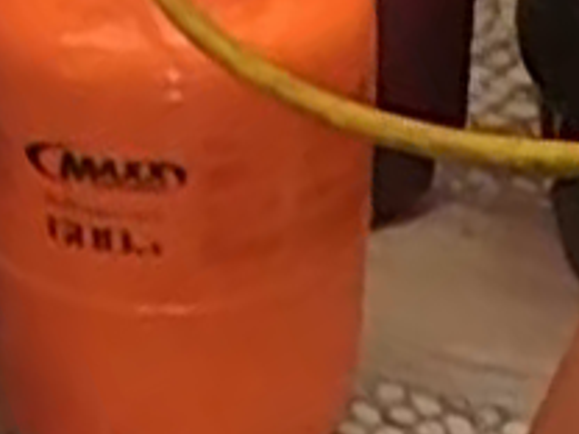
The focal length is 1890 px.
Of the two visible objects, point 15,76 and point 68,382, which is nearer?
point 15,76

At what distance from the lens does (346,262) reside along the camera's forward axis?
34.39 inches

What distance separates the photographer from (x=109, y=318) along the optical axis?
0.823 metres

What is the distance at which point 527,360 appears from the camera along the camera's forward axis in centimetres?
102.5

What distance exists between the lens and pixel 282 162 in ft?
2.621

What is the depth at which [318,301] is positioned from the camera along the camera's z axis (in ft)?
2.862

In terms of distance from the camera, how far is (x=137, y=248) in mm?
806

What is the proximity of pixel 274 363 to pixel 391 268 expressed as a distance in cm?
18.9

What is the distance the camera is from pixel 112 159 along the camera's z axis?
0.785 m

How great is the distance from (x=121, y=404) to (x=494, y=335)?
26.6 cm

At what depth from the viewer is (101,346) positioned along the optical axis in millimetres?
832

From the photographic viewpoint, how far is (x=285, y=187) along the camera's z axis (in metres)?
0.809

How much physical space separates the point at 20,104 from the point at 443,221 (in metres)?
0.387

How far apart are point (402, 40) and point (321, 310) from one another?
0.486 feet

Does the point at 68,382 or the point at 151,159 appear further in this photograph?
the point at 68,382

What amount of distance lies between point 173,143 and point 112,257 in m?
0.060

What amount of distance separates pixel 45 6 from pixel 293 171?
126 mm

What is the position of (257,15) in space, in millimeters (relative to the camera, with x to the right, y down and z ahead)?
(-14, -86, 807)

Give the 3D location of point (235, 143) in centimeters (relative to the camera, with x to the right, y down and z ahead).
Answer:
(-2.3, -3.1, 79.2)

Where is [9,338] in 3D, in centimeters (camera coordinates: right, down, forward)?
(-13.4, 5.8, 90.3)
